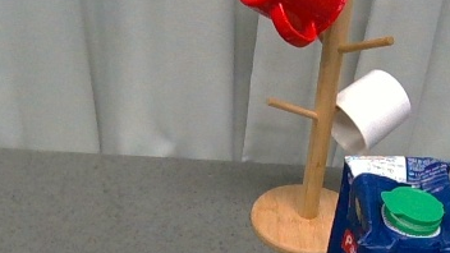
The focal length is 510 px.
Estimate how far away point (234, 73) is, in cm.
65.1
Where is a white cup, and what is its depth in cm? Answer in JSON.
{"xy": [372, 105], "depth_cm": 50.9}
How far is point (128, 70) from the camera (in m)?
0.66
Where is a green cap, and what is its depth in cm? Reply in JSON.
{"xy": [414, 214], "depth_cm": 27.2}
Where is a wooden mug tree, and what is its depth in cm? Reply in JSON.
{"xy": [293, 215], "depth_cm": 58.7}
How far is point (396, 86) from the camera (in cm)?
51.8
